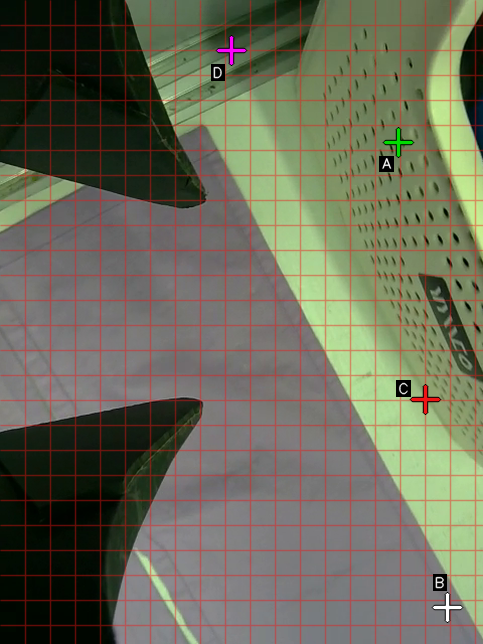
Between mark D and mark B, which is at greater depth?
mark B
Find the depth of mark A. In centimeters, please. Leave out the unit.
15.8
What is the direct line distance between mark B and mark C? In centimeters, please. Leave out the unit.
18.5
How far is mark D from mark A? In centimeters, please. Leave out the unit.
16.2
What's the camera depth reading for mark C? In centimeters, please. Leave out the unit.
29.9
